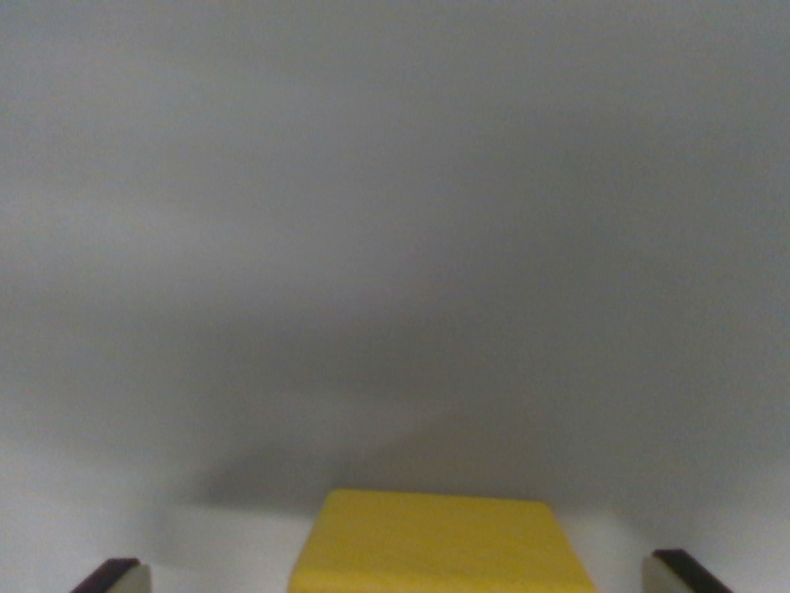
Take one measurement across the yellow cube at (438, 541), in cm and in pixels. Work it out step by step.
Physical span ≈ 4.3 cm
Edge pixels: (306, 541), (568, 541)
Span in pixels = 568 - 306 = 262 px
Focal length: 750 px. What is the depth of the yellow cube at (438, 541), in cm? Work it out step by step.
Distance from the camera = focal length * physical span / span in pixels = 750 * 4.3 / 262 = 12.3 cm
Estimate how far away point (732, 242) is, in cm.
14.4
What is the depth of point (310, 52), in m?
0.143
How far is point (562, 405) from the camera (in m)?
0.146
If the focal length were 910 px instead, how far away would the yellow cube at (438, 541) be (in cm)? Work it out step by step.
Distance from the camera = focal length * physical span / span in pixels = 910 * 4.3 / 262 = 14.9 cm
